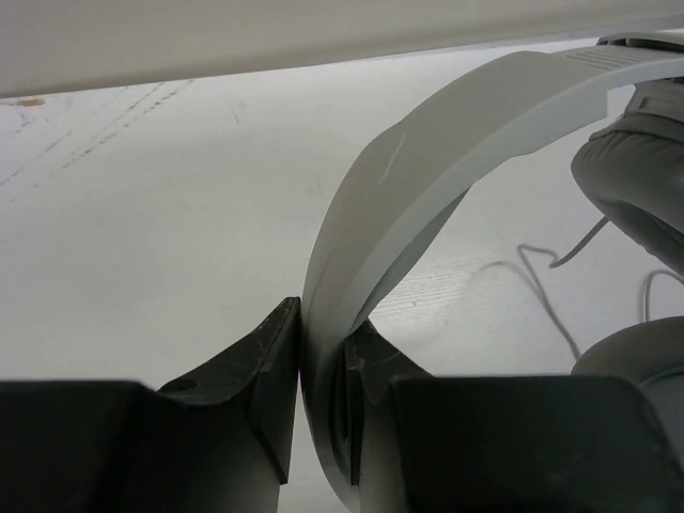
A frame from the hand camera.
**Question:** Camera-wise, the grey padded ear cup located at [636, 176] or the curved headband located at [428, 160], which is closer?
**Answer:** curved headband

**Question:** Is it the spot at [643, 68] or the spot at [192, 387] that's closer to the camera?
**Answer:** spot at [192, 387]

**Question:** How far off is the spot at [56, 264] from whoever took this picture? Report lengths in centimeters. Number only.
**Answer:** 43.7

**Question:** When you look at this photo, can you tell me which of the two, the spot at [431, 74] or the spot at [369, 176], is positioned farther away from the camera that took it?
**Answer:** spot at [431, 74]

